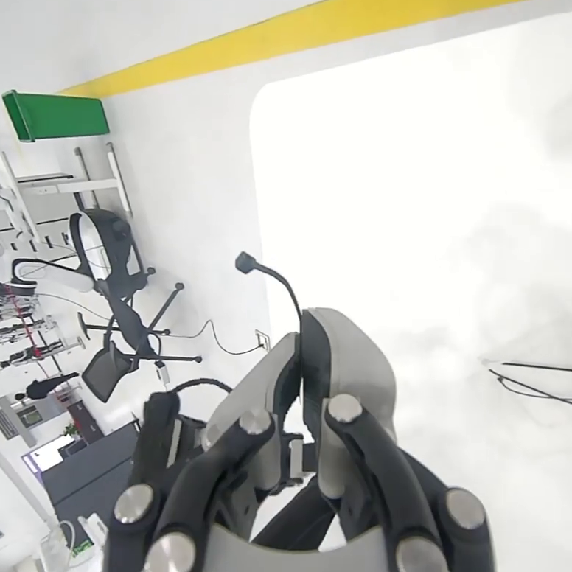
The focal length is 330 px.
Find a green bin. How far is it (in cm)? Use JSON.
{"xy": [36, 118], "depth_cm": 187.5}
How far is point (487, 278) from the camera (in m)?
0.300
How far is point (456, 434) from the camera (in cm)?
39.0
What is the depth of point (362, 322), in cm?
42.5
